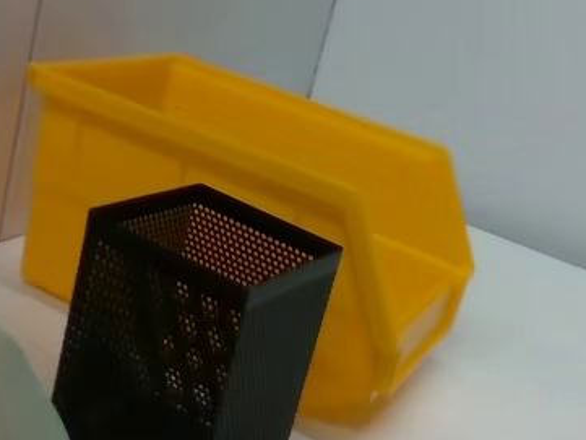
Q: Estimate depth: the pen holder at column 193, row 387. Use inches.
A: about 13.6 inches
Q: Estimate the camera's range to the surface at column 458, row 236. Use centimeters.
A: about 54.9 centimeters
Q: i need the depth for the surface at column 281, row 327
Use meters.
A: about 0.359 meters
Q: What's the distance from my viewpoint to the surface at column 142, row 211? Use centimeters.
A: about 38.0 centimeters
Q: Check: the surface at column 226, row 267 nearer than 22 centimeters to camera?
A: nope
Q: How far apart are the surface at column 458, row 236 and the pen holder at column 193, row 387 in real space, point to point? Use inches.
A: about 9.7 inches
